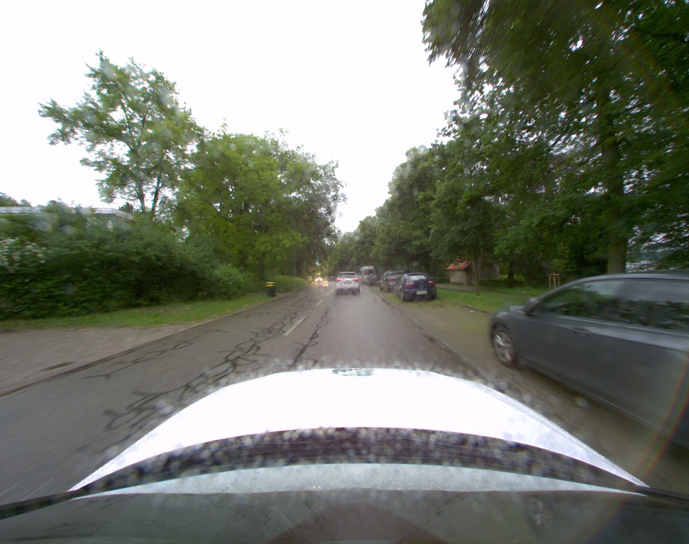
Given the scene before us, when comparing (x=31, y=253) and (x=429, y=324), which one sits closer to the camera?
(x=429, y=324)

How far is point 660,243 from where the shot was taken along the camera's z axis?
1239 centimetres

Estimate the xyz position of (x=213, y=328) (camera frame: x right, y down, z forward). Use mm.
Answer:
(-4172, 1751, 7939)

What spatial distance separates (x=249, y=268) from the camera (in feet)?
108

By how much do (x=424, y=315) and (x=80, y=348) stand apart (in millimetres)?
9025

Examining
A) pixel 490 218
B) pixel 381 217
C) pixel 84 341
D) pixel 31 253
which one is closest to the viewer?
pixel 84 341

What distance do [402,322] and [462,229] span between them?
11.1 meters

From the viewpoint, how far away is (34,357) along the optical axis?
17.1 ft

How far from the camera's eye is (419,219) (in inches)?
1019

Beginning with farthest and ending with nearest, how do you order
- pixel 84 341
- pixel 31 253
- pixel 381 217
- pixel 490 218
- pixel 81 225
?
pixel 381 217 → pixel 490 218 → pixel 81 225 → pixel 31 253 → pixel 84 341

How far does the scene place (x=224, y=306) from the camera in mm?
11841

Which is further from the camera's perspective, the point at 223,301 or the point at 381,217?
the point at 381,217

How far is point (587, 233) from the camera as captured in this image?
14.0m

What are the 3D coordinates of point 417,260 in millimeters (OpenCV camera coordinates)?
(8229, -1236, 31045)

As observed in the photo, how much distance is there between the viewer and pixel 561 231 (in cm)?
1457

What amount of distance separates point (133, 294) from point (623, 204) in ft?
69.3

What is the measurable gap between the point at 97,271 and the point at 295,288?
17.3 meters

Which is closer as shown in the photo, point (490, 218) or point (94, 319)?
point (94, 319)

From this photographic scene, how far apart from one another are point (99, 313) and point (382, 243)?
27997 mm

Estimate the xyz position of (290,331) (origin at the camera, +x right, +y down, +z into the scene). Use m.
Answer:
(-1.55, 1.58, 6.75)

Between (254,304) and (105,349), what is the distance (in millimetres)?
8373

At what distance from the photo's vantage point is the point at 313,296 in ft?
58.2

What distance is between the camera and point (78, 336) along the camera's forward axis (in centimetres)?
666
